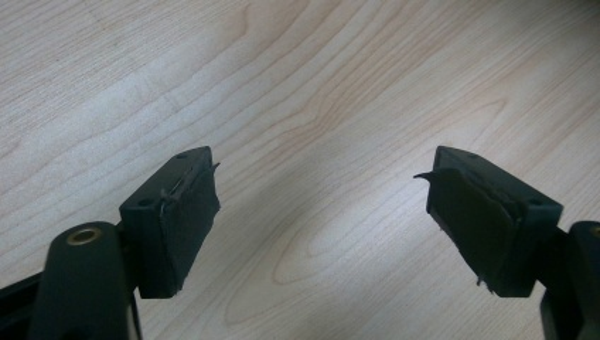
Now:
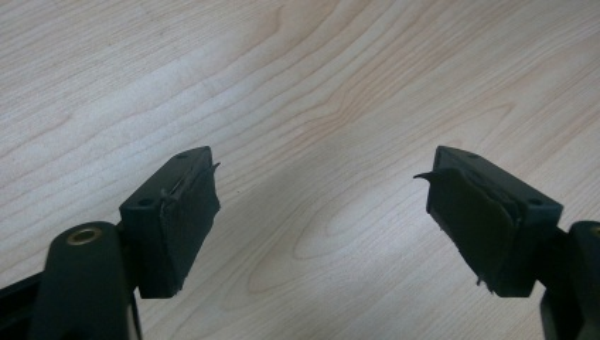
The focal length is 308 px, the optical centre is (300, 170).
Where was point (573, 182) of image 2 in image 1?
[573, 179]
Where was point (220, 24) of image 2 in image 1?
[180, 30]
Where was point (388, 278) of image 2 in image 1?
[377, 297]
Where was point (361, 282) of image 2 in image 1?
[348, 304]
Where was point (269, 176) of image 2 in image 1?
[244, 196]
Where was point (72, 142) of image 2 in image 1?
[23, 172]
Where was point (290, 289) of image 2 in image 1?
[272, 317]
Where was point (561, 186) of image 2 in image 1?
[559, 185]
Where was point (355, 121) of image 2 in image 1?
[336, 128]
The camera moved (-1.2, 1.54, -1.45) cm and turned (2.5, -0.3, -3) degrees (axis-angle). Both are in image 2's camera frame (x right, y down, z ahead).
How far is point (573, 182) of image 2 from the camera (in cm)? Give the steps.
In image 1: (573, 179)
Lens distortion: small
With the camera's turn undone = (573, 179) rotated by (-2.5, 0.3, 3) degrees = (576, 207)
Parallax in y = 207 − 182 = 25 px
Pixels from centre = 207 − 170 = 37 px
Depth = (focal length × move down − pixels from centre × move ahead) / parallax = (308 × 1.54 − 37 × (-1.45)) / 25 = (474.32 − (-53.65)) / 25 = 527.97 / 25 = 21.1 cm
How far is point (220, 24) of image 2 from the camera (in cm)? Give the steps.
In image 1: (180, 30)
Lens distortion: small
With the camera's turn undone = (180, 30) rotated by (-2.5, 0.3, 3) degrees = (191, 40)
Parallax in x = 191 − 220 = -29 px
Pixels from centre = 191 − 300 = -109 px
Depth = (focal length × move right − pixels from centre × move ahead) / parallax = (308 × (-1.2) − (-109) × (-1.45)) / (-29) = (-369.6 − 158.05) / (-29) = -527.65 / (-29) = 18.2 cm
